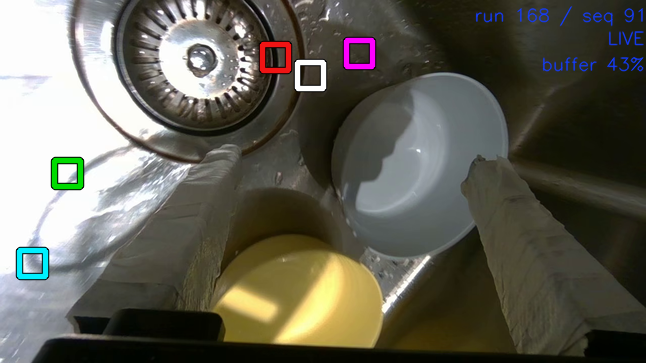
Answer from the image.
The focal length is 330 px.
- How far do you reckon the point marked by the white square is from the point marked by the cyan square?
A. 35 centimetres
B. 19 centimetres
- B
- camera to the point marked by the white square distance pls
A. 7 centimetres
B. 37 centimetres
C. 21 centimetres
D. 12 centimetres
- C
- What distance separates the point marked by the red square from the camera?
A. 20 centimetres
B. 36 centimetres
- A
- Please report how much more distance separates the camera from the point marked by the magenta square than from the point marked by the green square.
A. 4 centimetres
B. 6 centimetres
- A
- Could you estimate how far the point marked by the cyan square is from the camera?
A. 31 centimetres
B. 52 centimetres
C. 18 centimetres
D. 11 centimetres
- C
